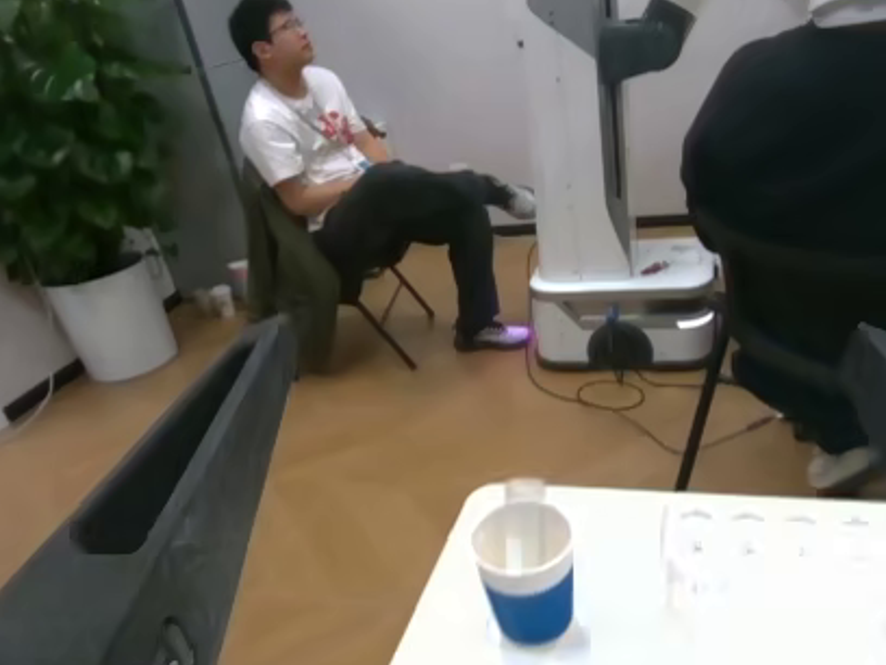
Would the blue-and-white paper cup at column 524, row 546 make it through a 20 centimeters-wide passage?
yes

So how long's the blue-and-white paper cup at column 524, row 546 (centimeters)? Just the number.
10.1

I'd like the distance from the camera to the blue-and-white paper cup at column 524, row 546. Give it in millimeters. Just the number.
525

